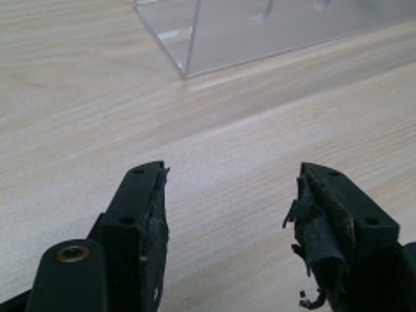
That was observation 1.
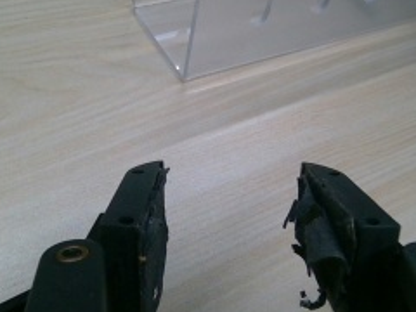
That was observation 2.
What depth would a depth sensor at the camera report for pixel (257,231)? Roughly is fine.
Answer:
15 centimeters
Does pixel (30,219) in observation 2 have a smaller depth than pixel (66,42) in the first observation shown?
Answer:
Yep
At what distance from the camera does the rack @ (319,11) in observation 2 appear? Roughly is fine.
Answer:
20 centimeters
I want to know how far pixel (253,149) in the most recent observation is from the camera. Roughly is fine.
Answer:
18 centimeters
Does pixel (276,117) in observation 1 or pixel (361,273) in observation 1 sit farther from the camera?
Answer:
Pixel (276,117) in observation 1
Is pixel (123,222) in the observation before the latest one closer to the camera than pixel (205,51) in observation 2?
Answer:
Yep
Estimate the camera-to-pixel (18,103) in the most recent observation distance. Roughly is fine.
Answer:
17 centimeters
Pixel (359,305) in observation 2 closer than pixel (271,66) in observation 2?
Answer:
Yep
